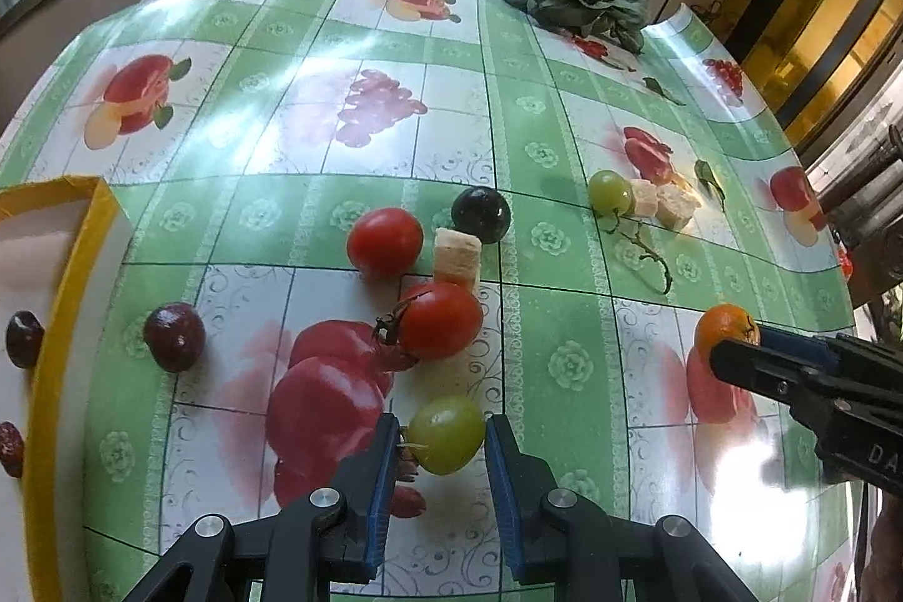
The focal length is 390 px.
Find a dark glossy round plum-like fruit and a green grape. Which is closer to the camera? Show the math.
Dark glossy round plum-like fruit: pixel (481, 213), depth ≈ 16.9 cm
Green grape: pixel (446, 433), depth ≈ 11.5 cm
Depths: 11.5 < 16.9
Closer: green grape
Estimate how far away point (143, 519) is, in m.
0.113
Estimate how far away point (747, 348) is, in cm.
12.0
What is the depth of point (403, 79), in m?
0.232
